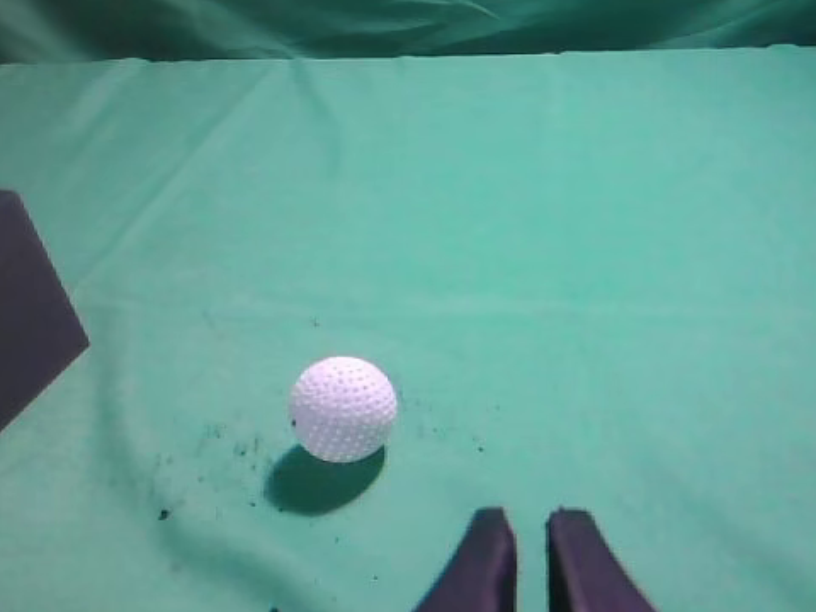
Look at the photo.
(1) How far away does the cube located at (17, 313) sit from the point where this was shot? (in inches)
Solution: Looks like 13.2 in.
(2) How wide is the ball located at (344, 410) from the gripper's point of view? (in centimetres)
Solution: Something like 3.7 cm.
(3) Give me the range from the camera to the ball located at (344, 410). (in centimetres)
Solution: That's 28.6 cm.
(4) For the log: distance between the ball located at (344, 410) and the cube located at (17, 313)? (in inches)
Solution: I get 6.1 in.
